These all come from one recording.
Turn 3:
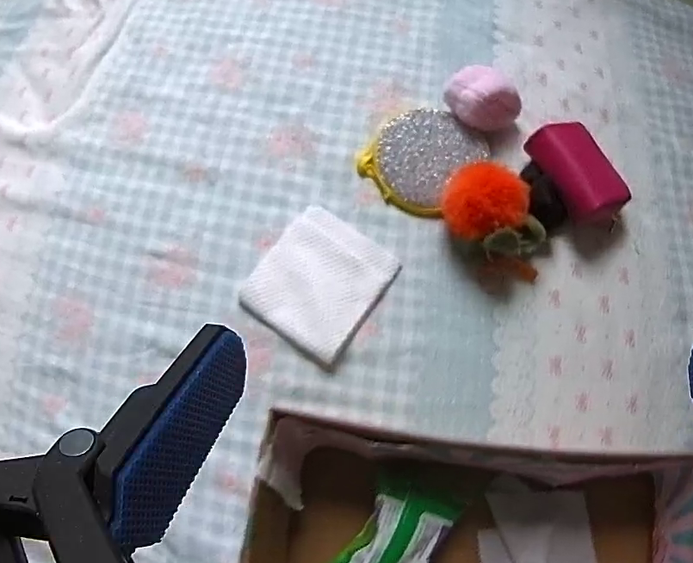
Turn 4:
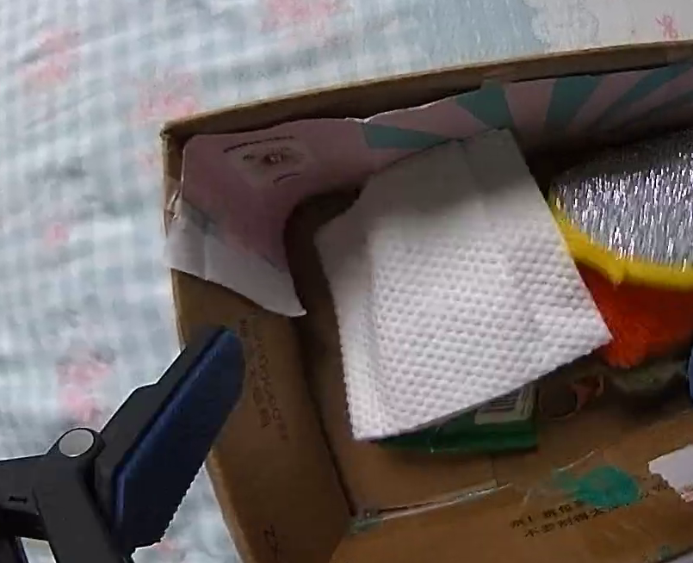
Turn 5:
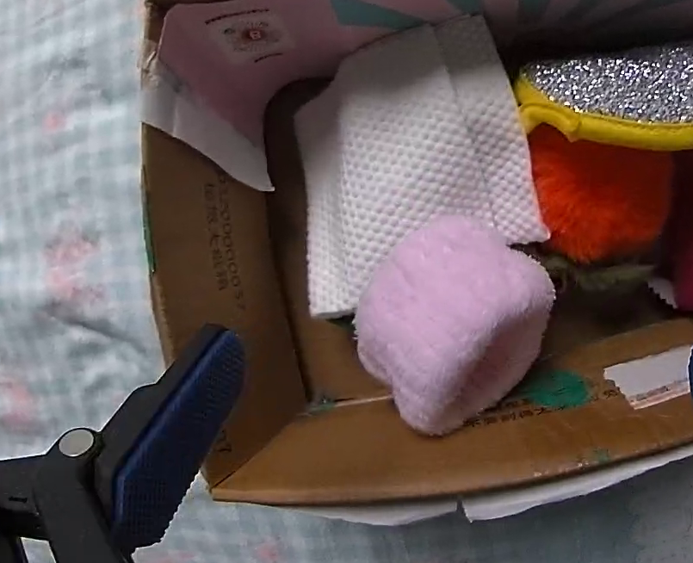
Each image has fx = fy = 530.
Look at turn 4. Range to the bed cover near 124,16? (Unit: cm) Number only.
26.5
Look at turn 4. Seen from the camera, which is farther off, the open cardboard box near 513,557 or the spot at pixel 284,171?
spot at pixel 284,171
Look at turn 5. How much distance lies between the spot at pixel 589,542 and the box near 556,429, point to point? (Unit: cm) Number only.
14.0
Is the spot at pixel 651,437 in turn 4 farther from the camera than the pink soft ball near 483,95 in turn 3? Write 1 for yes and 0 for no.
0
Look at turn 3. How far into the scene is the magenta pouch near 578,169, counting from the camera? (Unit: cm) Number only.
42.9
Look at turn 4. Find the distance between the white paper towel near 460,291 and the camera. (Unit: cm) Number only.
19.0
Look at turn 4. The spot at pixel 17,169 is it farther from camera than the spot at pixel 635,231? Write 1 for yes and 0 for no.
1
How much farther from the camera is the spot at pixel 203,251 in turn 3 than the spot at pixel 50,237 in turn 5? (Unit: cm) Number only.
17.7
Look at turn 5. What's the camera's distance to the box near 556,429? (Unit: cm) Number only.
16.5
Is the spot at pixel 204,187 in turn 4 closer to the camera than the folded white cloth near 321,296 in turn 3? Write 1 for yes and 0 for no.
1
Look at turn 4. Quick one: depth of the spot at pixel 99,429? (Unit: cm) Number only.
26.5
